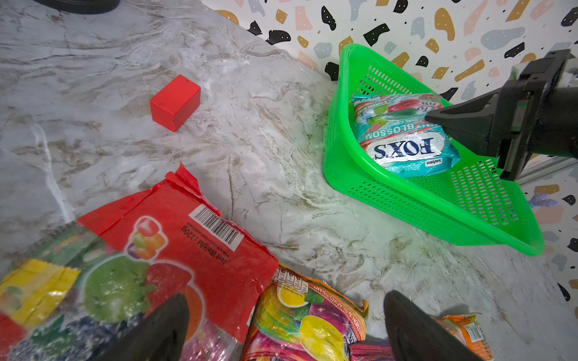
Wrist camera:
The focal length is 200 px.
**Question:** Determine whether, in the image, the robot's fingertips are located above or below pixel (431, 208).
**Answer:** In the image, the robot's fingertips are below pixel (431, 208).

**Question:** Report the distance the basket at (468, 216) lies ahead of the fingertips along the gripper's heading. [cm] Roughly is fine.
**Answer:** It's 14 cm.

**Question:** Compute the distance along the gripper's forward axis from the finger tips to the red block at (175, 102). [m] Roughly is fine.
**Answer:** Approx. 0.18 m.

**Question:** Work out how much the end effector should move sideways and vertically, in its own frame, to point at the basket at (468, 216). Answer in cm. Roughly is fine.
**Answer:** Go 22 cm right and 5 cm down.

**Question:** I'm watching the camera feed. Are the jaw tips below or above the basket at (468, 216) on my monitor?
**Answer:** In the image, the jaw tips are below the basket at (468, 216).

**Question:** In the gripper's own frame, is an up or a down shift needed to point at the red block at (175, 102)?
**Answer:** It's up.

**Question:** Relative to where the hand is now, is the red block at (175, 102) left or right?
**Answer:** Left.

